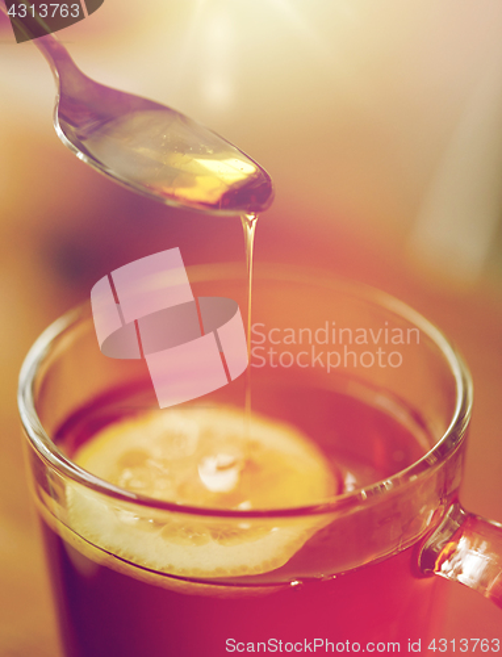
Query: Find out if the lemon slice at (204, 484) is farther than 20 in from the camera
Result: No
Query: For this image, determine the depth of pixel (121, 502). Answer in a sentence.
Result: The camera is separated from pixel (121, 502) by 6.7 in.
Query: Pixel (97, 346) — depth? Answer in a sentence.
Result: Relative to the camera, pixel (97, 346) sits at a depth of 8.5 in.
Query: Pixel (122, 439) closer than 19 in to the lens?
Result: Yes
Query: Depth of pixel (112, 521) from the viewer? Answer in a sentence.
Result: Pixel (112, 521) sits 6.9 in from the camera.
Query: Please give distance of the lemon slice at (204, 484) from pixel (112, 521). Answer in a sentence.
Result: The lemon slice at (204, 484) and pixel (112, 521) sit about 1.5 in from each other.
